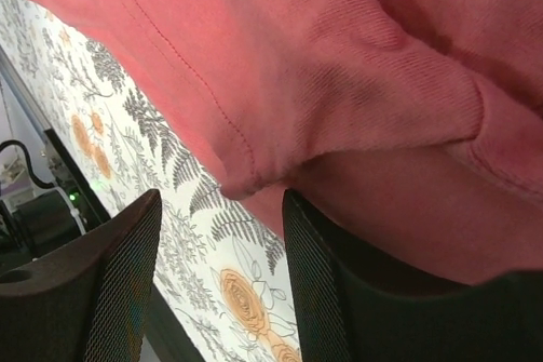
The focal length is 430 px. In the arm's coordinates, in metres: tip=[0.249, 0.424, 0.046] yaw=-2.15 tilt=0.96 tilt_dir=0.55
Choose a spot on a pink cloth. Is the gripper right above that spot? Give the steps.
Pink cloth: pixel (352, 42)
Spot straight below the gripper: (231, 194)
Offset right in the image ≈ 0.045 m
Offset up in the image ≈ 0.066 m
Image right, in the arm's axes = (cos(yaw), sin(yaw)) = (cos(-2.15), sin(-2.15)) = (-0.547, -0.837)
Image up, in the arm's axes = (-sin(yaw), cos(yaw)) = (0.837, -0.547)
Move = offset right × image right + offset up × image up = 0.045 × (-0.547, -0.837) + 0.066 × (0.837, -0.547) = (0.031, -0.074) m
Goal = tip + move = (0.249, 0.424) + (0.031, -0.074) = (0.280, 0.350) m
Length of the move = √(0.031² + (-0.074)²) = 0.080 m
Lined up (within 0.02 m)? 0.080 ≥ 0.02, so no
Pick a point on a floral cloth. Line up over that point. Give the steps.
Floral cloth: pixel (220, 269)
Spot straight below the gripper: (231, 194)
Offset right in the image ≈ -0.041 m
Offset up in the image ≈ -0.087 m
Image right, in the arm's axes = (cos(yaw), sin(yaw)) = (cos(-2.15), sin(-2.15)) = (-0.547, -0.837)
Image up, in the arm's axes = (-sin(yaw), cos(yaw)) = (0.837, -0.547)
Move = offset right × image right + offset up × image up = -0.041 × (-0.547, -0.837) + (-0.087) × (0.837, -0.547) = (-0.050, 0.082) m
Goal = tip + move = (0.249, 0.424) + (-0.050, 0.082) = (0.199, 0.506) m
Length of the move = √((-0.050)² + 0.082²) = 0.096 m
Already lined up (within 0.02 m)? 0.096 ≥ 0.02, so no
